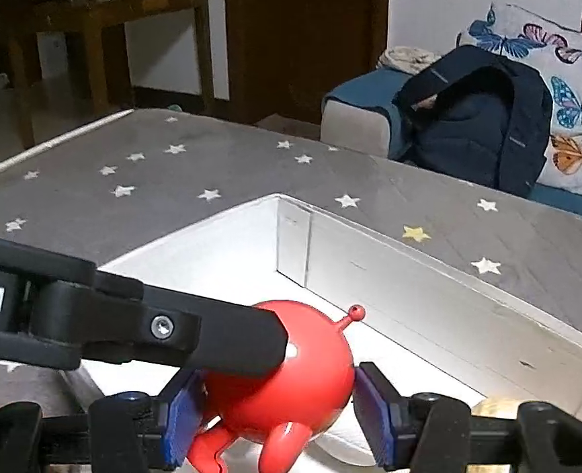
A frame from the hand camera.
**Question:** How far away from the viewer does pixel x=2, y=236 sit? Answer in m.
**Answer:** 0.451

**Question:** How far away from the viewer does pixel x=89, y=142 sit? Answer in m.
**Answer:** 0.663

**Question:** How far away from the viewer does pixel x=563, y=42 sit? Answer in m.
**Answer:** 1.357

